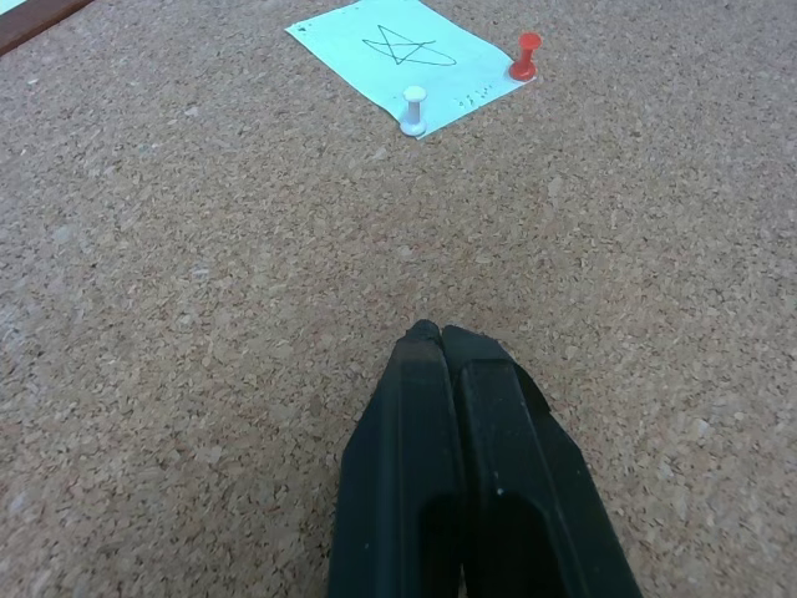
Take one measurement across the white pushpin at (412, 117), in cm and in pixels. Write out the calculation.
Actual span ≈ 1.5 cm
Endpoints: (412, 135), (414, 86)
Apparent span = √((414 − 412)² + (135 − 86)²) = 49 px
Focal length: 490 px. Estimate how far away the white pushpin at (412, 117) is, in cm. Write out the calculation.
Distance = focal length × actual span ÷ apparent span = 490 × 1.5 ÷ 49 = 15.0 cm
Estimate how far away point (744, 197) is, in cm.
13.4
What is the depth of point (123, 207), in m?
0.13
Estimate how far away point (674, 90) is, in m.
0.16
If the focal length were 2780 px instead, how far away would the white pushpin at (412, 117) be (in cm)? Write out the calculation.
Distance = focal length × actual span ÷ apparent span = 2780 × 1.5 ÷ 49 = 85.1 cm
